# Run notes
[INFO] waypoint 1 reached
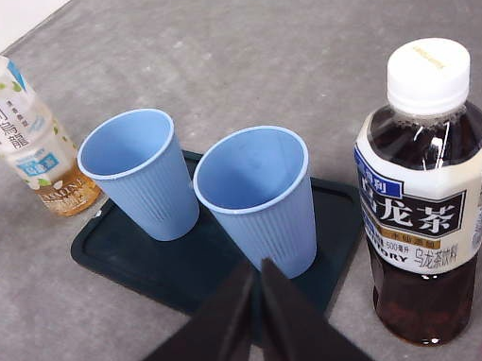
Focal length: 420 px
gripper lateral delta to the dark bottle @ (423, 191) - right: 2.9 inches
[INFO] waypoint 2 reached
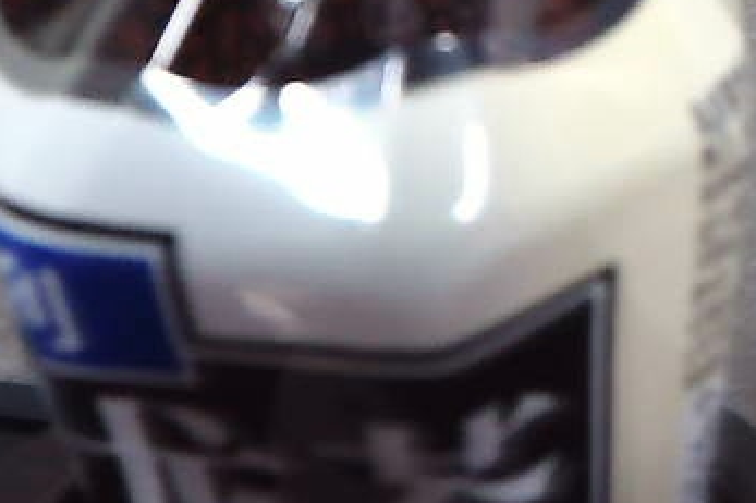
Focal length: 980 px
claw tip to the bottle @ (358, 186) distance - 2.7 inches
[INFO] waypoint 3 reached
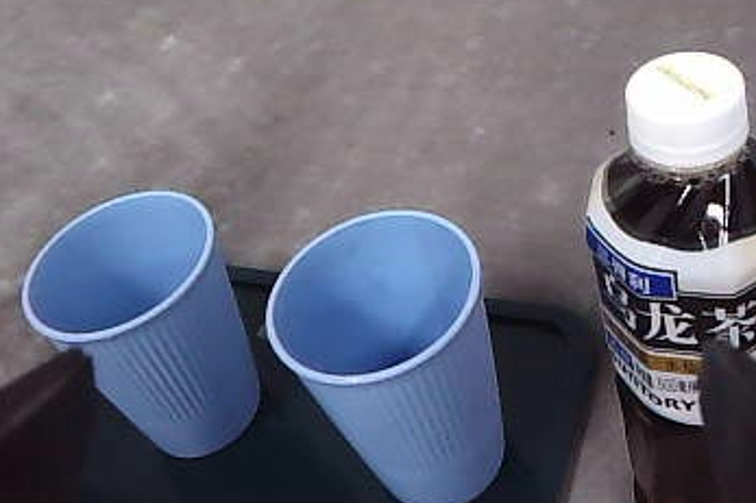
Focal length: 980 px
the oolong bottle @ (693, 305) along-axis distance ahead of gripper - 5.1 inches
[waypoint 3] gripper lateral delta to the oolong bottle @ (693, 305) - right: 3.1 inches
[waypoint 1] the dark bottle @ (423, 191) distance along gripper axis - 2.6 inches
